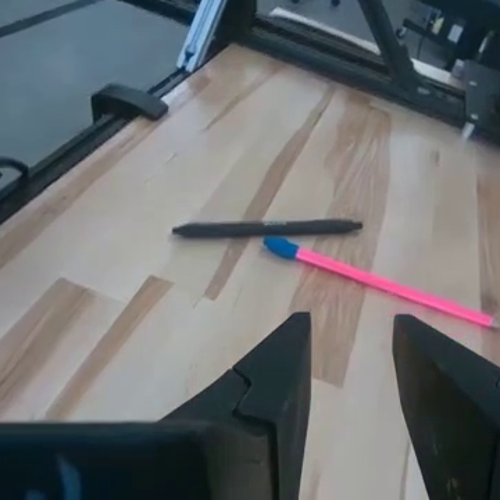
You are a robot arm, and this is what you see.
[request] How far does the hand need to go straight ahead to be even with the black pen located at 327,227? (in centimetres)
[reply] Around 23.7 cm to go.
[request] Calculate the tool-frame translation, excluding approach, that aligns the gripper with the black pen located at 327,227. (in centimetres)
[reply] Move 0.2 cm right and 4.7 cm down.
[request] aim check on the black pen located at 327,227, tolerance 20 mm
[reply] no
